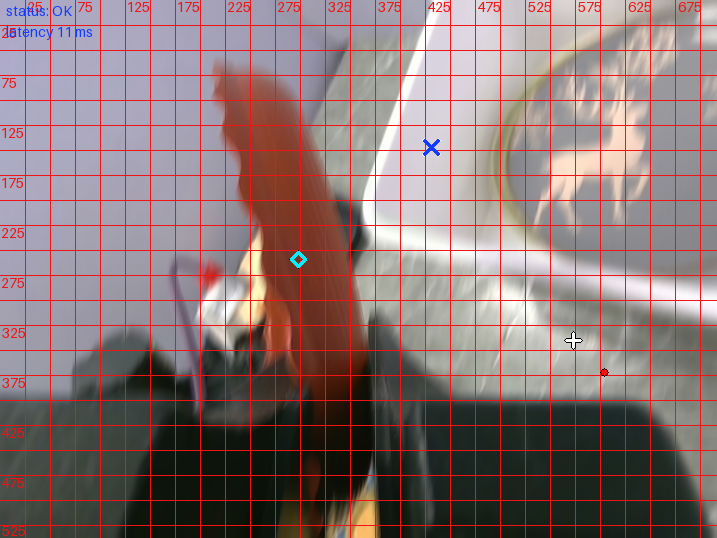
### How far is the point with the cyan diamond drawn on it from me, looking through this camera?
The point with the cyan diamond drawn on it sits 4 in from the camera.

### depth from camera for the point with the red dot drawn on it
The estimated depth of the point with the red dot drawn on it from the camera is 14 in.

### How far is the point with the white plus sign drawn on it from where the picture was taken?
The camera sees the point with the white plus sign drawn on it at a depth of 15 in.

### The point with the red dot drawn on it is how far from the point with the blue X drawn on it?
The estimated distance from the point with the red dot drawn on it to the point with the blue X drawn on it is 9 in.

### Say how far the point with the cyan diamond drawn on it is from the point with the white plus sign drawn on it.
Between the point with the cyan diamond drawn on it and the point with the white plus sign drawn on it, the distance is 14 in.

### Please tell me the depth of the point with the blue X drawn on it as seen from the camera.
The estimated depth of the point with the blue X drawn on it from the camera is 15 in.

